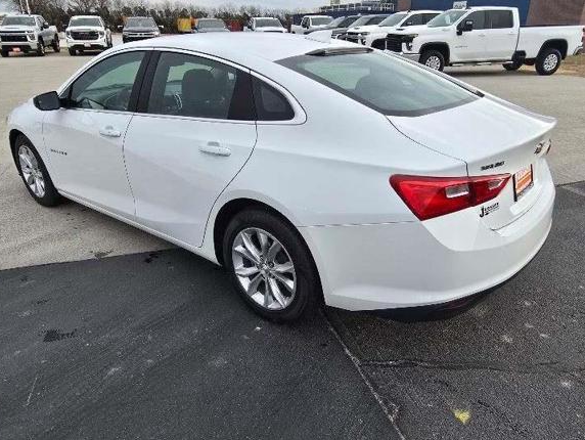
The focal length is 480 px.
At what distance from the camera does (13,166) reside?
6.08 m

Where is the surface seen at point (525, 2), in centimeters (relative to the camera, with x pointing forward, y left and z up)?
(4132, -2019, 1886)

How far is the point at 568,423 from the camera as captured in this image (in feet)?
7.17

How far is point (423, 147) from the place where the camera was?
87.4 inches

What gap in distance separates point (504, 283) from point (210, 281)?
1.93 m

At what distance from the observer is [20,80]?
14.8 metres

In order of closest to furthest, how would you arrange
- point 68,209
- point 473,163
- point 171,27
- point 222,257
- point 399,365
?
1. point 473,163
2. point 399,365
3. point 222,257
4. point 68,209
5. point 171,27

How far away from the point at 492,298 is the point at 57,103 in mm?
3576

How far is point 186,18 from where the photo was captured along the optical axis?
53.0m

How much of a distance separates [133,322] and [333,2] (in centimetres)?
7679

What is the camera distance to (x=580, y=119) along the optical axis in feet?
29.4

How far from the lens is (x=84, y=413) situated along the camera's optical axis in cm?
229

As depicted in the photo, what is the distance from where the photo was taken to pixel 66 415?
228 cm

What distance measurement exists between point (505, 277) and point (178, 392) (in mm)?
1729

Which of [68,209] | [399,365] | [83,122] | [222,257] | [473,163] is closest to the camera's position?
[473,163]

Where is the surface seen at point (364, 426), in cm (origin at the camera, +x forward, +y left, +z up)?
(221, -33, -94)

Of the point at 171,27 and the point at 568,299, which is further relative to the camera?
the point at 171,27

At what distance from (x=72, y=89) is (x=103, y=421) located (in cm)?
283

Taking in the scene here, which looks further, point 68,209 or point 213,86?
point 68,209

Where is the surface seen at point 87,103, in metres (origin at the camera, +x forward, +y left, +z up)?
(3.83, 1.63, 0.92)

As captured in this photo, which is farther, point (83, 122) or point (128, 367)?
point (83, 122)

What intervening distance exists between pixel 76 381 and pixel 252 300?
3.42ft

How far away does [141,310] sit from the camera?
122 inches
